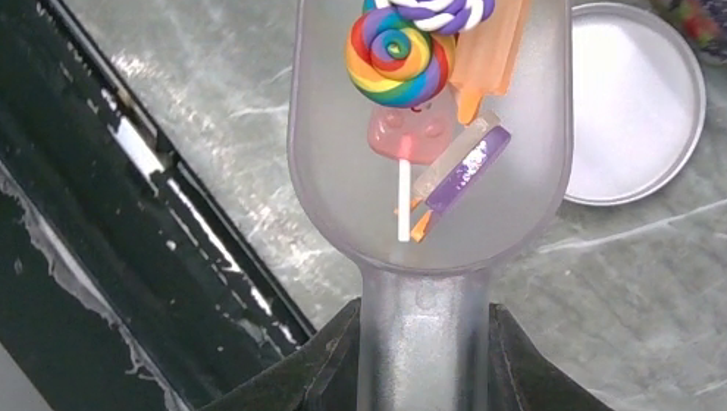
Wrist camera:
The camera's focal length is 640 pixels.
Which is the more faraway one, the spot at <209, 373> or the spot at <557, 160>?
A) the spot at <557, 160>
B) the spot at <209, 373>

B

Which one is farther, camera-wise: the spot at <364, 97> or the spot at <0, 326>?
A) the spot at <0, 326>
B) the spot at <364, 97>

A

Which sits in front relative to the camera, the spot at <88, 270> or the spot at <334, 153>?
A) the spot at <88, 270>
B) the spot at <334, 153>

B

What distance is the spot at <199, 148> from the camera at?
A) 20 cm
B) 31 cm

B

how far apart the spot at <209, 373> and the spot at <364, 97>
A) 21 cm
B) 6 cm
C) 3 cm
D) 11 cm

A

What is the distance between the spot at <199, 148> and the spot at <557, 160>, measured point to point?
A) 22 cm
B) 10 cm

A

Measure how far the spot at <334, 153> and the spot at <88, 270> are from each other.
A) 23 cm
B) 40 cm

A

